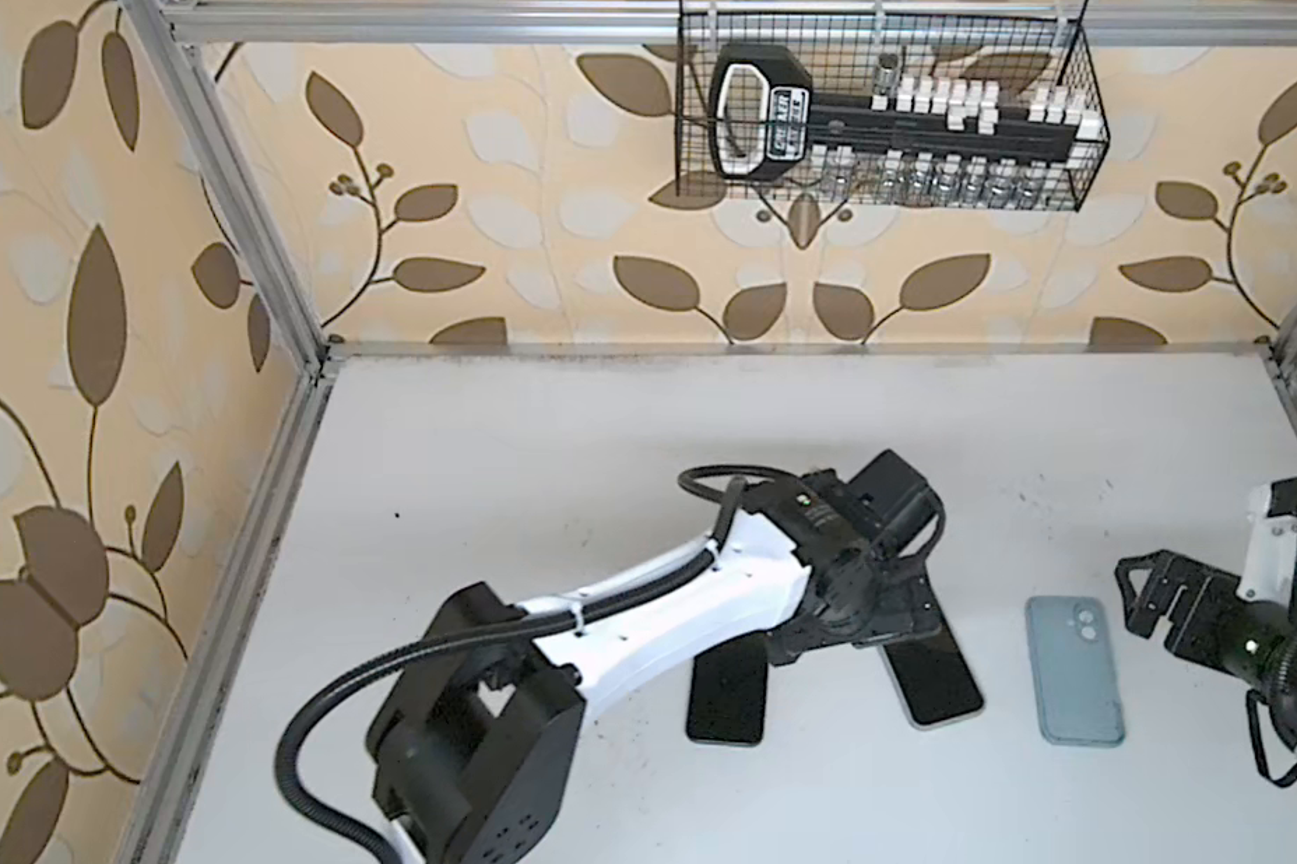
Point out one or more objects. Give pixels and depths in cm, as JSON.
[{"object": "black tool with white bits", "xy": [766, 115], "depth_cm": 84.8}, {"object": "aluminium frame bars", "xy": [189, 27], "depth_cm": 94.2}]
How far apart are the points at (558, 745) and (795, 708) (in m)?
0.49
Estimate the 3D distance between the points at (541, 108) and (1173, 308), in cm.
75.2
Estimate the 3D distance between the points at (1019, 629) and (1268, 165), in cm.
55.0
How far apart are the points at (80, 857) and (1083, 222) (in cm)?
113.7
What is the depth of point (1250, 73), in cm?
98.5
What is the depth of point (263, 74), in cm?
100.0
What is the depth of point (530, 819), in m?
0.52
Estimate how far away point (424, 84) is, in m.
1.00
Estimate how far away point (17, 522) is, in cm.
78.2
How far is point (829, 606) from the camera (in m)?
0.66
